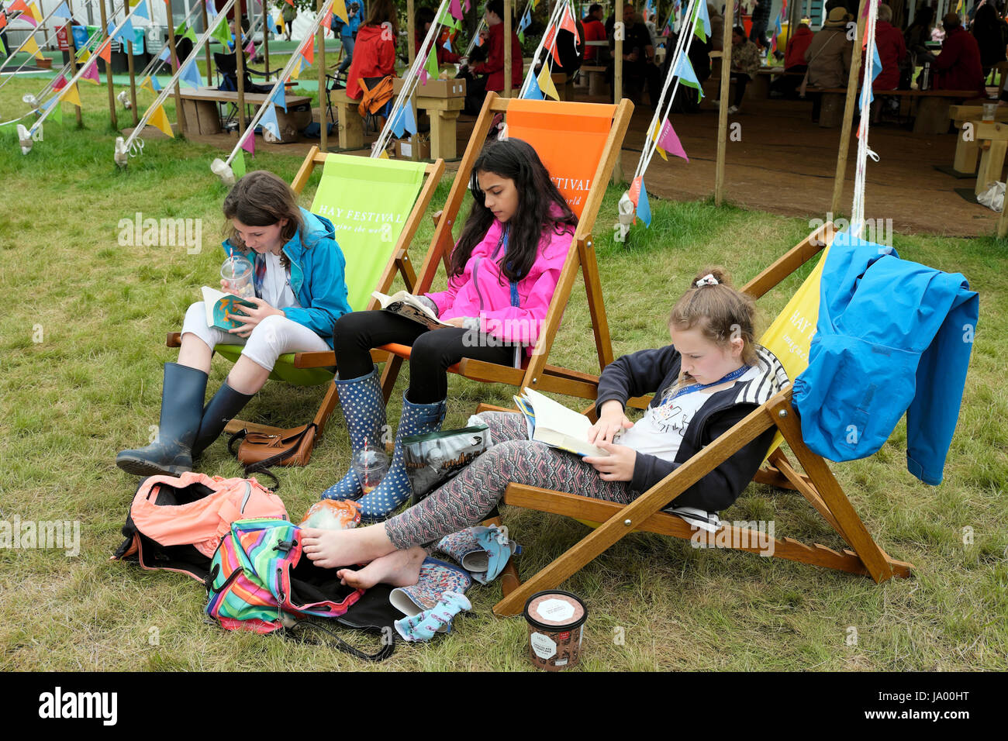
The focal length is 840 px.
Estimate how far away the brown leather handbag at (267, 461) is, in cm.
332.6
